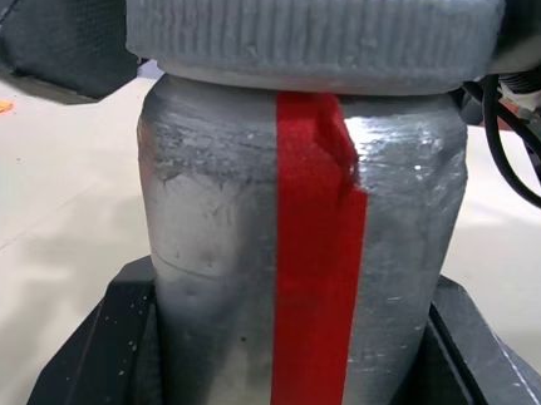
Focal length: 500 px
- Which of these two is further from the camera: the surface at x=498, y=95, the surface at x=409, y=384?
- The surface at x=498, y=95
- Which of these two is further from the camera: the surface at x=393, y=364, the surface at x=77, y=232?
- The surface at x=77, y=232
- Along the viewing direction, how far away is the jar @ x=300, y=311?
- About 6 cm
- What's the depth to the surface at x=236, y=316?
- About 6 cm
- Find the distance between the surface at x=210, y=241 and the camera.
- About 6 cm
- Depth of the surface at x=333, y=38 from the viewer?
- About 6 cm
